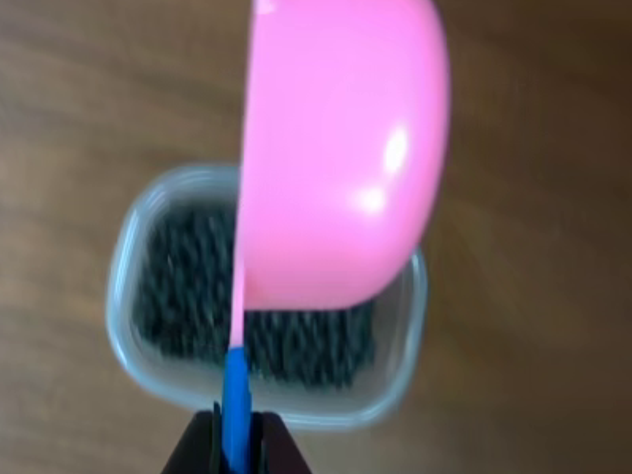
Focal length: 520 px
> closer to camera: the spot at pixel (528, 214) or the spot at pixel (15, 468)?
spot at pixel (15, 468)
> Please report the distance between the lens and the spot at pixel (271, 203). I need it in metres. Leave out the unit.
0.090
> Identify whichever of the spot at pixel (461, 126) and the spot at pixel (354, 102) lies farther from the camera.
spot at pixel (461, 126)
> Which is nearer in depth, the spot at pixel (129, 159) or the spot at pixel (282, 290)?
spot at pixel (282, 290)
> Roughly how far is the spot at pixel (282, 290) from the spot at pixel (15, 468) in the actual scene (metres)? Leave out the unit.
0.267
